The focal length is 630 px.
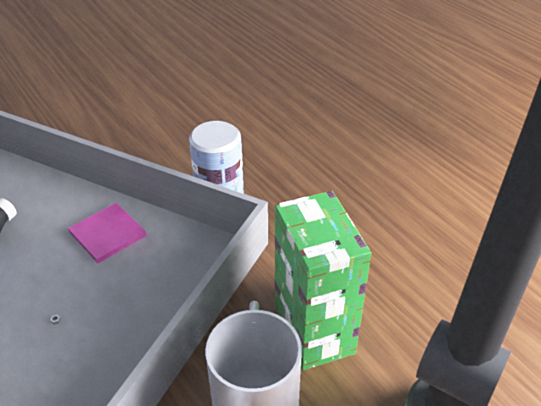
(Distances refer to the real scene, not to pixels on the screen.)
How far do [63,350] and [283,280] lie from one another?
0.859 ft

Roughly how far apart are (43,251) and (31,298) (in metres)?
0.08

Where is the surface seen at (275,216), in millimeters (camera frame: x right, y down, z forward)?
(6, 13, 650)

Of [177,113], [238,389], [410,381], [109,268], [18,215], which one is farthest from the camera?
[177,113]

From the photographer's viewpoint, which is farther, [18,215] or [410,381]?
[18,215]

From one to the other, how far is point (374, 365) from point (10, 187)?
572 mm

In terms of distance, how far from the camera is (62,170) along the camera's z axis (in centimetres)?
93.7

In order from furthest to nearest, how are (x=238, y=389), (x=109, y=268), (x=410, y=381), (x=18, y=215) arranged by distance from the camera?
(x=18, y=215), (x=109, y=268), (x=410, y=381), (x=238, y=389)

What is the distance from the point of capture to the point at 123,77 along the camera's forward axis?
113.3 centimetres

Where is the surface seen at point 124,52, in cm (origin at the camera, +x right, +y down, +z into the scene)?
(-27.6, -28.5, 119.7)

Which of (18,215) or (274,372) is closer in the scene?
(274,372)

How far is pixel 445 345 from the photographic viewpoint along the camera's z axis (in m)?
0.56

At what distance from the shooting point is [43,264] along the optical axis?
2.647ft

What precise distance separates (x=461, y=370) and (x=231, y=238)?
0.38 metres

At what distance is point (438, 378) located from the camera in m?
0.56

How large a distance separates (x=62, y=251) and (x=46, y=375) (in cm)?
18.3

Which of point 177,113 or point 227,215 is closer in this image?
point 227,215

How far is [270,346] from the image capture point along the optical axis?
0.66 metres

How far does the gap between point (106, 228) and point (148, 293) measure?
0.12 m

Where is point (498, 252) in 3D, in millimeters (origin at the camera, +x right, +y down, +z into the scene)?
(177, 38, 492)

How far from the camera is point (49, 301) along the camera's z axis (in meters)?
0.76

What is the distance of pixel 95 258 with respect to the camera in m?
0.80

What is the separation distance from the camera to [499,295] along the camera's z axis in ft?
1.66
